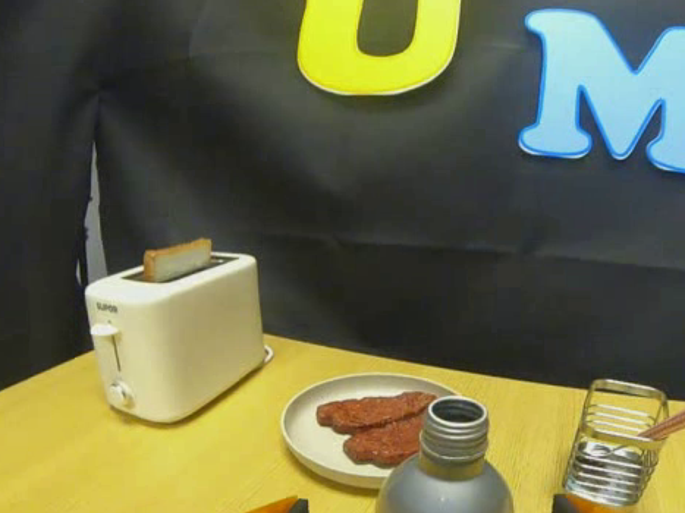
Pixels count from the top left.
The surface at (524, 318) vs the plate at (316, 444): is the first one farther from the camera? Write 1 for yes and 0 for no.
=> 1
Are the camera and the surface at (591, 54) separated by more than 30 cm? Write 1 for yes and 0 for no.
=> 1
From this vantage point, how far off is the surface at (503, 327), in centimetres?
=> I'd estimate 68.7 cm.
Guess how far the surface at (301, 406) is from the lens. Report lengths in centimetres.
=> I'd estimate 47.4 cm.
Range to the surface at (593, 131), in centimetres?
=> 60.4 cm from the camera.
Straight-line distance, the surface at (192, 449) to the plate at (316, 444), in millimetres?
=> Around 124 mm, point to point.
